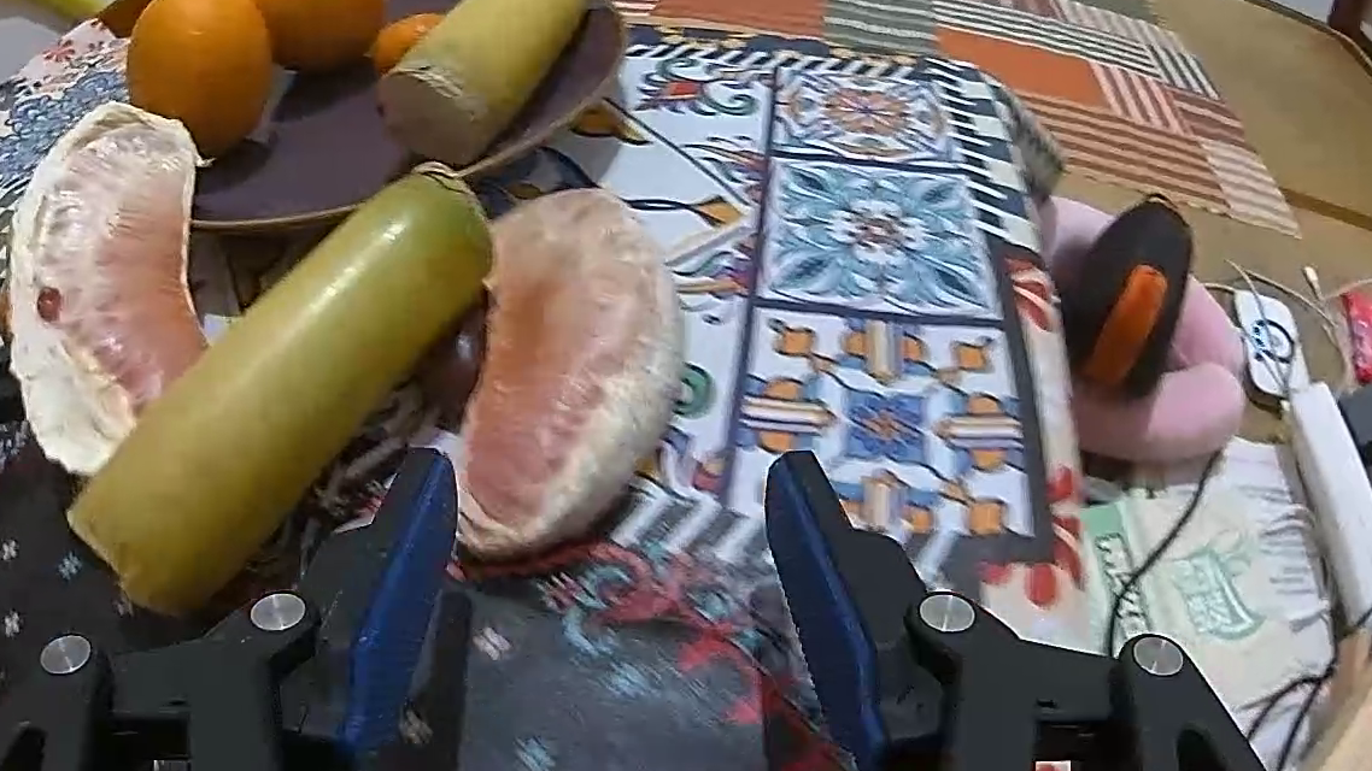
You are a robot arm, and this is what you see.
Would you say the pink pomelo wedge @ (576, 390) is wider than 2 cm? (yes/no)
Yes
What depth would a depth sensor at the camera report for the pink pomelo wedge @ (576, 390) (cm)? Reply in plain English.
From the lens, the pink pomelo wedge @ (576, 390) is about 14.7 cm away.
